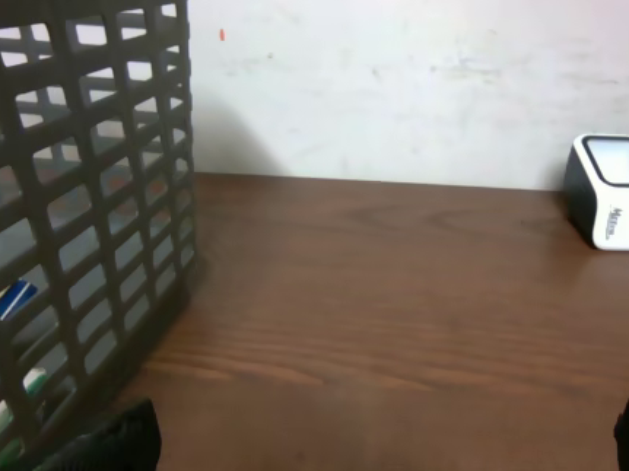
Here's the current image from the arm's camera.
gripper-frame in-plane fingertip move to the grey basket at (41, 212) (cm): left: 14.2, up: 0.4
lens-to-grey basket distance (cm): 19.4
